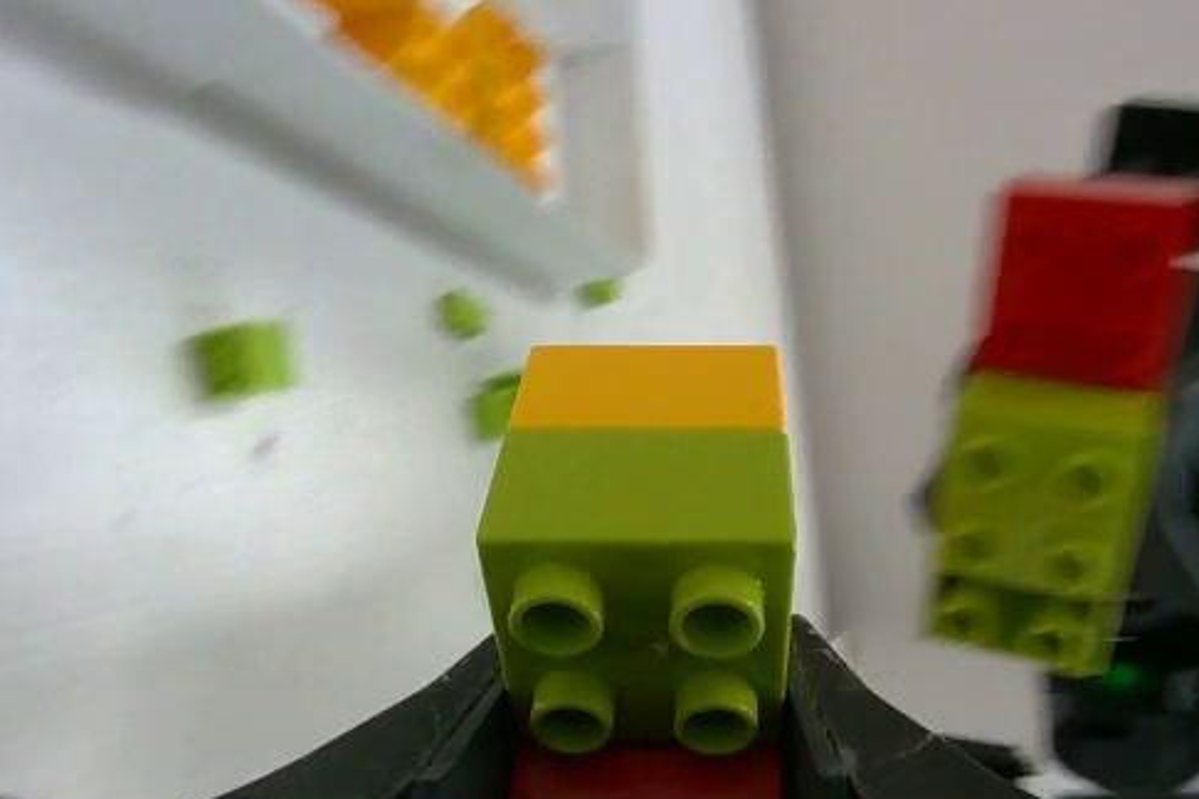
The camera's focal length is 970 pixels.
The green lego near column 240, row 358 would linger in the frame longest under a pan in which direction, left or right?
Left

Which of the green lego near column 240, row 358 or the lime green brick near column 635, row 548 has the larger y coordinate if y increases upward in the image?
The green lego

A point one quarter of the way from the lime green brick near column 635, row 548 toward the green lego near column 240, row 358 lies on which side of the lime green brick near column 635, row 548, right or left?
Left

